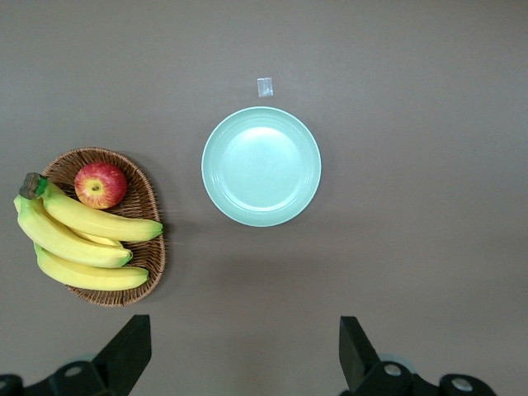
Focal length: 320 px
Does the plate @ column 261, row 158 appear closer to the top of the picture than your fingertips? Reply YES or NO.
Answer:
YES.
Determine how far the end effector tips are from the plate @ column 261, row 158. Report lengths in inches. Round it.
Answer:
Roughly 16 inches.
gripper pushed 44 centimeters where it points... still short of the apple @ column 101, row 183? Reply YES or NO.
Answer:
NO
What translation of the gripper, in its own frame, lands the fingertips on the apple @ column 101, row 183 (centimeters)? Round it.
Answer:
Go 25 centimeters left, 6 centimeters up and 34 centimeters forward.
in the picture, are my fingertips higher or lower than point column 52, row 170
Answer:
The fingertips are lower in the picture.
